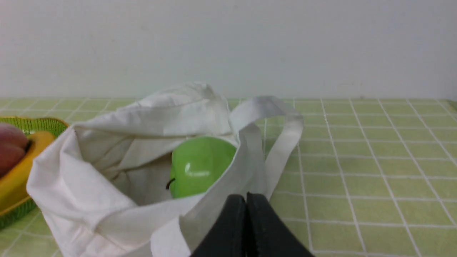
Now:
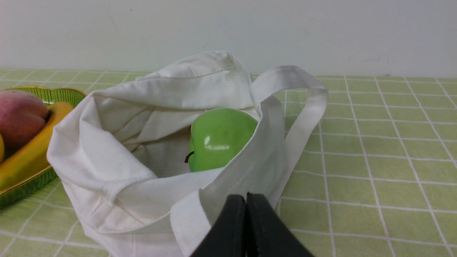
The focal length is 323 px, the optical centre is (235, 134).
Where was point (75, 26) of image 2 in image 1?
[57, 56]
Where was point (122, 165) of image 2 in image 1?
[103, 194]
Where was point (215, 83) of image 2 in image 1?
[195, 110]
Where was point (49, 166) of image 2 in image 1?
[28, 197]
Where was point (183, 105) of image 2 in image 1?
[164, 132]
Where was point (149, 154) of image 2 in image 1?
[130, 180]
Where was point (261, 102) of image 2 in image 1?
[239, 131]
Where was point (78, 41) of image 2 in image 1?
[59, 71]
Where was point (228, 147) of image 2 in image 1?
[208, 173]
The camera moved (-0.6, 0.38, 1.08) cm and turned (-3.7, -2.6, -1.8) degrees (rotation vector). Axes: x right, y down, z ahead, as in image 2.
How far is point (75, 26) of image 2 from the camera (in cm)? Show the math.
In image 1: (57, 56)
Lens distortion: small
Without the rotation = (57, 56) rotated by (3.7, 2.6, 1.8) degrees = (75, 30)
Shift in y = 30 − 26 = 4 px, too small to triangulate
Estimated depth ≈ 59.6 cm
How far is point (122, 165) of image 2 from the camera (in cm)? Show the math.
In image 1: (103, 194)
Lens distortion: small
Without the rotation = (103, 194) rotated by (3.7, 2.6, 1.8) degrees = (120, 168)
Shift in y = 168 − 165 = 3 px, too small to triangulate
Estimated depth ≈ 26.1 cm
